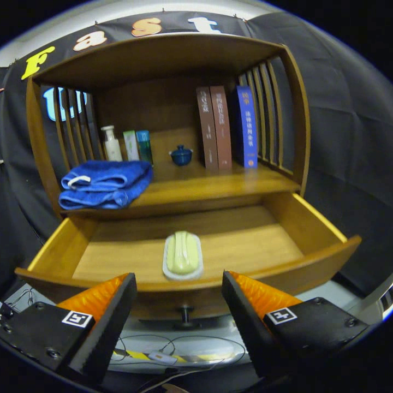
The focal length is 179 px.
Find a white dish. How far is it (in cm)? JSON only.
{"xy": [182, 255], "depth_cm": 31.4}
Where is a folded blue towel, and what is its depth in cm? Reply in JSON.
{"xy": [106, 184], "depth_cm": 33.0}
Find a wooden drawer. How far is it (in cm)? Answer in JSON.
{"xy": [295, 218], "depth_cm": 31.1}
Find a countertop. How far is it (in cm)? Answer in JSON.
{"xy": [219, 185], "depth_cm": 36.3}
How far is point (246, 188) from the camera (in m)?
0.336
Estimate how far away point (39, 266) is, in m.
0.212
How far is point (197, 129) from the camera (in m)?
0.572
